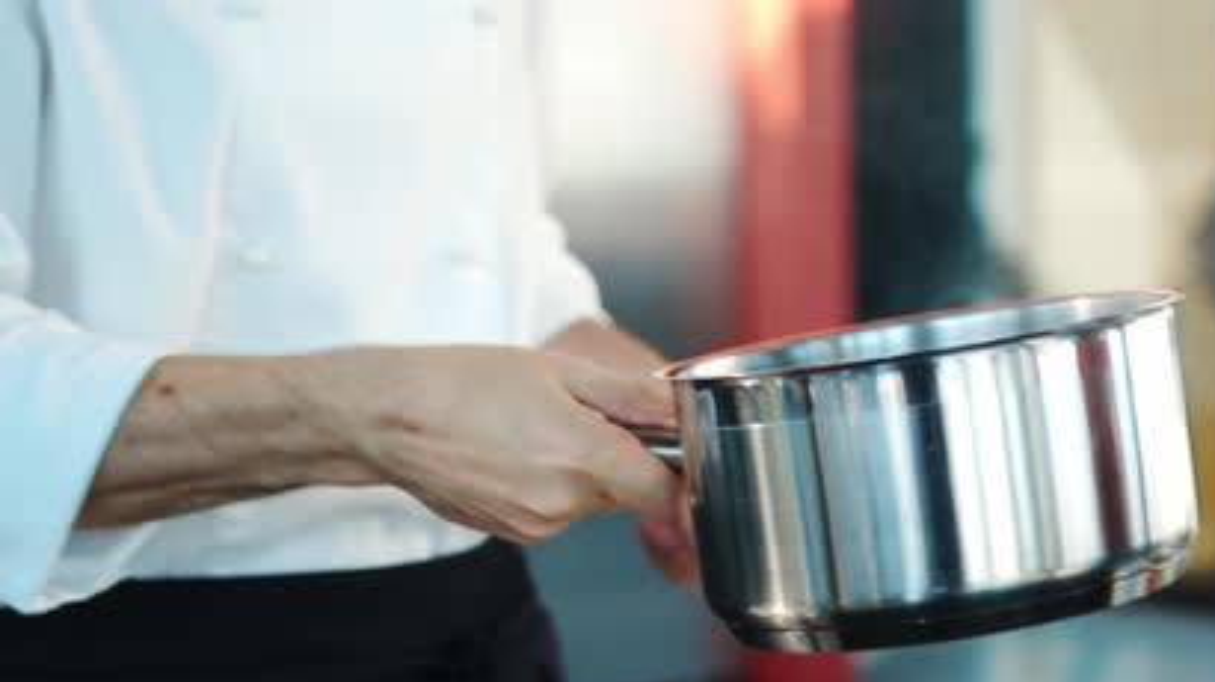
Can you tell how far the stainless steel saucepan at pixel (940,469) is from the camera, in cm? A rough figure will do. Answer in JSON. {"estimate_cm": 121}
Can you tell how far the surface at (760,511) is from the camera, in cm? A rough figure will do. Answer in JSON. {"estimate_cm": 124}
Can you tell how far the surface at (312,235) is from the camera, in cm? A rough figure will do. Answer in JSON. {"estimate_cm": 165}
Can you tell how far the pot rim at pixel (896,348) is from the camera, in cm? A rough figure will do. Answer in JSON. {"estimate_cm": 132}
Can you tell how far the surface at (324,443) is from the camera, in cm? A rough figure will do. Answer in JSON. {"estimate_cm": 142}
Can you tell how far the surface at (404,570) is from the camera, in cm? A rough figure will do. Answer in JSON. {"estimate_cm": 168}
